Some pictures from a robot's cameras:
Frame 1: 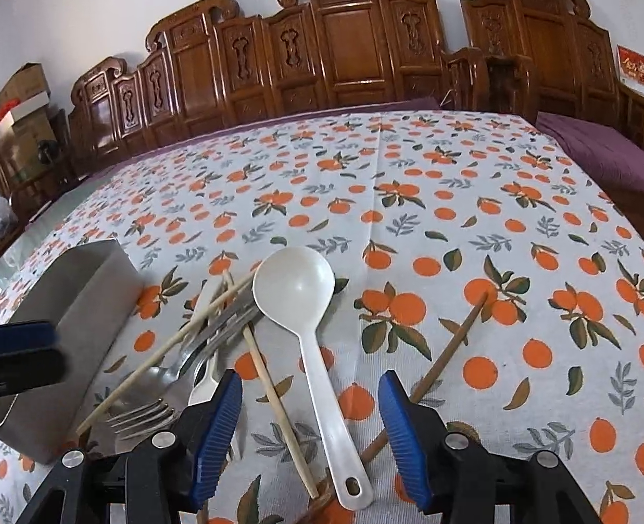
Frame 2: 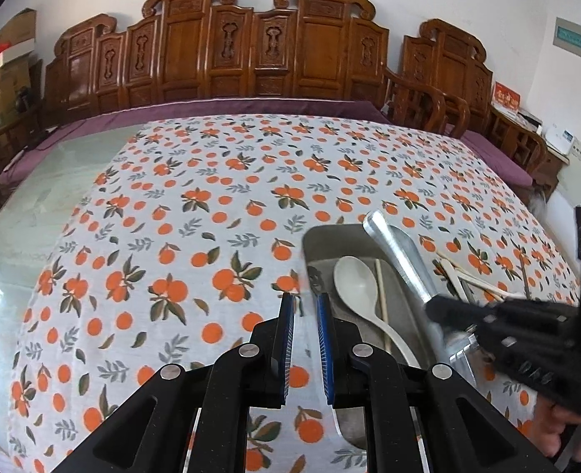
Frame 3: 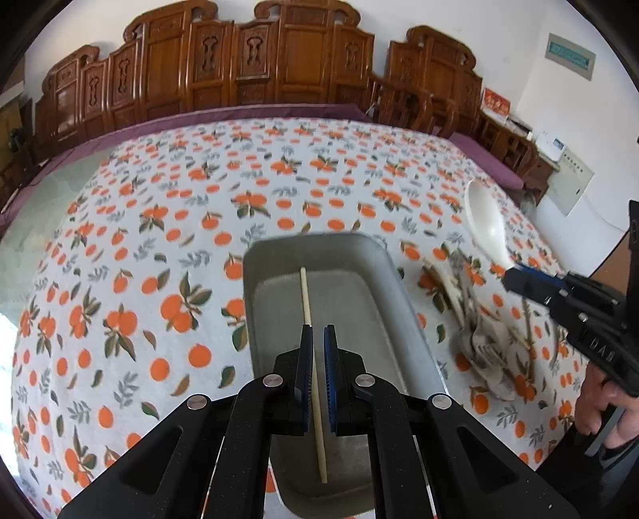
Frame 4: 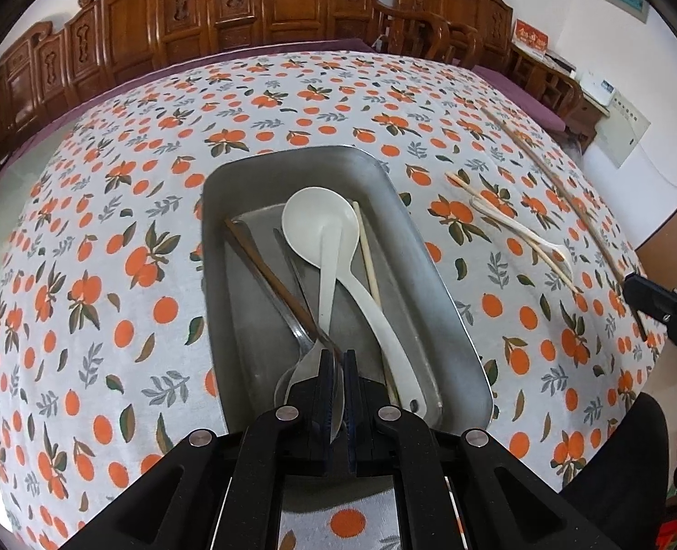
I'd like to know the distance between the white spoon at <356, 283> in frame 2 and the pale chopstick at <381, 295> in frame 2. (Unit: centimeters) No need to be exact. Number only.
3
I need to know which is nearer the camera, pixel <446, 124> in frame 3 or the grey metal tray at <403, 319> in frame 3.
grey metal tray at <403, 319> in frame 3
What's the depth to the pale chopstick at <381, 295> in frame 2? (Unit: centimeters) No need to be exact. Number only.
26
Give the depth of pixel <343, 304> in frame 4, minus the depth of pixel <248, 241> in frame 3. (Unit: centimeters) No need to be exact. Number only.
-8
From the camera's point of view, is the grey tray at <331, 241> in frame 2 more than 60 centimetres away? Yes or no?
No.
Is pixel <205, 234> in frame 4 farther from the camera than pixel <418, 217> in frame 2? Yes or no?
No.
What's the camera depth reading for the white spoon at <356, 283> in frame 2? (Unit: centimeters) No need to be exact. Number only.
27
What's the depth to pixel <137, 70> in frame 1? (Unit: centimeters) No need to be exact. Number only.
126
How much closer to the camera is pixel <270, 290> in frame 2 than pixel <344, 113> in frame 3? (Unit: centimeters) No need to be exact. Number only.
69
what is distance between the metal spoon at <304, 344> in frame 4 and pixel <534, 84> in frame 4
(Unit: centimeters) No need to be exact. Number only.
162
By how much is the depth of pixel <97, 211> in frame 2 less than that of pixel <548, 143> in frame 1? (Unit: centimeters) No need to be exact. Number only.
7
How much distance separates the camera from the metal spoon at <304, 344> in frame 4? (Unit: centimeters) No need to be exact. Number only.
17
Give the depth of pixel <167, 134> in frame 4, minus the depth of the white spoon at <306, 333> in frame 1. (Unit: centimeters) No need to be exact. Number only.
9
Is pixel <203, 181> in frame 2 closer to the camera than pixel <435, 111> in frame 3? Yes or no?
Yes.
